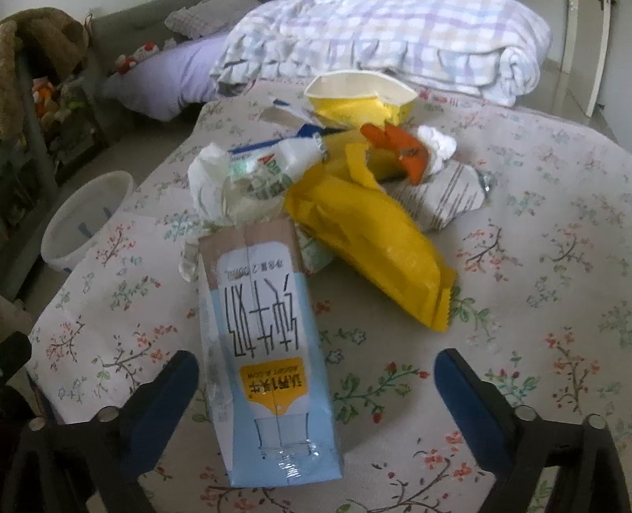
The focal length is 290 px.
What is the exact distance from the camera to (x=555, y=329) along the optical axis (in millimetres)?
149

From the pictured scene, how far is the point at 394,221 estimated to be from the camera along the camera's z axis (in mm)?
181

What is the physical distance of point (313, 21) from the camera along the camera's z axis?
1.387ft

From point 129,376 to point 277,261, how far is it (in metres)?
0.143

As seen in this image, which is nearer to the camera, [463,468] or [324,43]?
[463,468]

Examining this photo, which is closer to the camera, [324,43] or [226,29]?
[324,43]

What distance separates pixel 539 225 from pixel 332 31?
17.64 inches

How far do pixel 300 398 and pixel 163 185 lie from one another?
0.989ft

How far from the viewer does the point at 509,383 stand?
0.447 feet

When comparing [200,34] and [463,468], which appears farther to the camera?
[200,34]

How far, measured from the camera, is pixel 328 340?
0.171 metres

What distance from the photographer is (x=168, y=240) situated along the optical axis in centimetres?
24.3

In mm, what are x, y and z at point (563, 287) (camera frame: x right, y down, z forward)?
(186, 16, 167)

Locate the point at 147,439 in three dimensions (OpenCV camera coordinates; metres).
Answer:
(-0.042, 0.042, 0.054)

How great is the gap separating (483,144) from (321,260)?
254 mm

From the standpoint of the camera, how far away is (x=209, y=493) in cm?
11.6

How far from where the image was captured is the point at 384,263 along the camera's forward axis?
17.3cm
